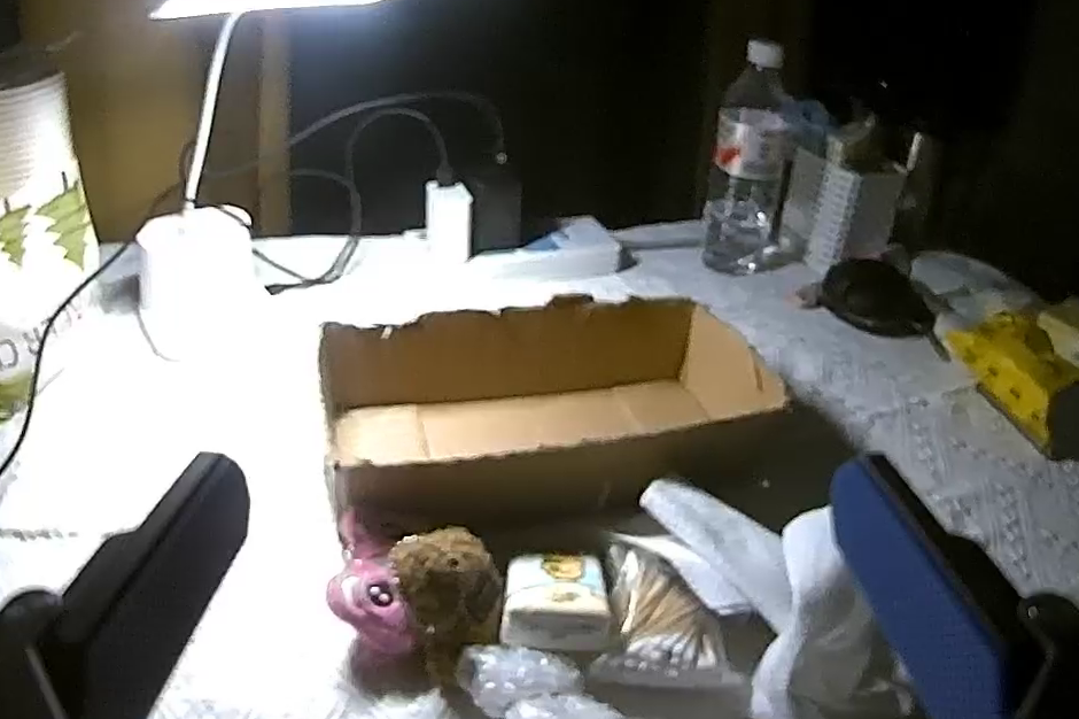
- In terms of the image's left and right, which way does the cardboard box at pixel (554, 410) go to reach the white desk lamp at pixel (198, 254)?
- left
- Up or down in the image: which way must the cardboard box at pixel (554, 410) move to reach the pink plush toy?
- down
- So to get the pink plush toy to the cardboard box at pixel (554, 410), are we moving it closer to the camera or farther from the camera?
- farther
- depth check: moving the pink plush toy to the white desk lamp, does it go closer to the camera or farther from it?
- farther
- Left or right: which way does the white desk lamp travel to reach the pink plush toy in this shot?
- right
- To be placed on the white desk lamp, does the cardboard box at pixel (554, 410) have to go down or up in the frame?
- up
